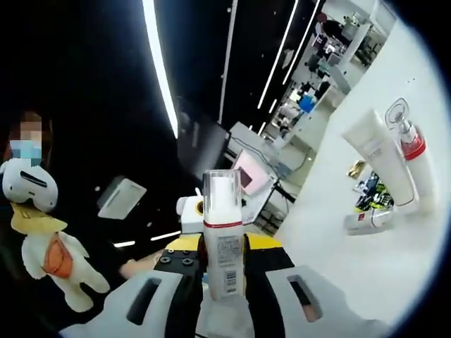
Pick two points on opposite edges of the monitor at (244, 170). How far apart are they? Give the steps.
Physical span: about 22.0 cm
Edges: (236, 160), (259, 188)
Span in the image = sqrt((259 - 236)^2 + (188 - 160)^2) = 36 px
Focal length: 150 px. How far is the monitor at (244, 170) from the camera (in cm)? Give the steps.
Distance = focal length * physical span / span in the image = 150 * 22.0 / 36 = 91.7 cm
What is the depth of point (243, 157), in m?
0.830
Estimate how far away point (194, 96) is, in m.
2.687
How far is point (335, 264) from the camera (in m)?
0.188
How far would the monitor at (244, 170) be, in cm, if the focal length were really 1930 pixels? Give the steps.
Distance = focal length * physical span / span in the image = 1930 * 22.0 / 36 = 1179.4 cm
